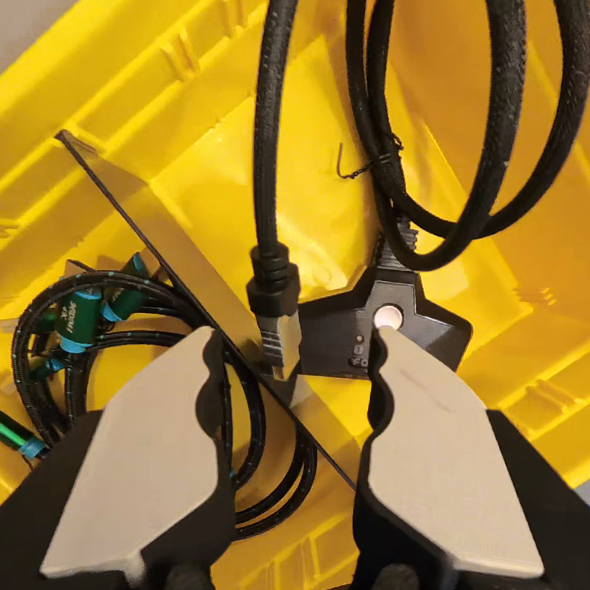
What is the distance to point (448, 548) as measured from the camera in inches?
2.26

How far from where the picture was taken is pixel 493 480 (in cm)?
7.0

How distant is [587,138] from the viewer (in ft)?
0.483

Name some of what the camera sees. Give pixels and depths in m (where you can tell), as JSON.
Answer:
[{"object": "thin clear divider", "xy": [191, 252]}, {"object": "black braided cable", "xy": [470, 57]}, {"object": "black switch box", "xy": [431, 330], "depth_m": 0.214}]

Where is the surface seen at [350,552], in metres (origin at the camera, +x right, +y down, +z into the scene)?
(0.027, 0.125, 0.177)

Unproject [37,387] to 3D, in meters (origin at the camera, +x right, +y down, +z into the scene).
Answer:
(-0.134, 0.051, 0.207)

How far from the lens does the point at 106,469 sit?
2.88 inches

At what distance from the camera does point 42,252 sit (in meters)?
0.201

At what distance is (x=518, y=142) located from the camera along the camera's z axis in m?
0.173

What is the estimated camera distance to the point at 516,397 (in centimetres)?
19.0

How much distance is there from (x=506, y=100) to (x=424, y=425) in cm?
7.8

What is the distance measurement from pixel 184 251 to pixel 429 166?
0.437ft

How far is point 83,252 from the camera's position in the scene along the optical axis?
0.221 metres
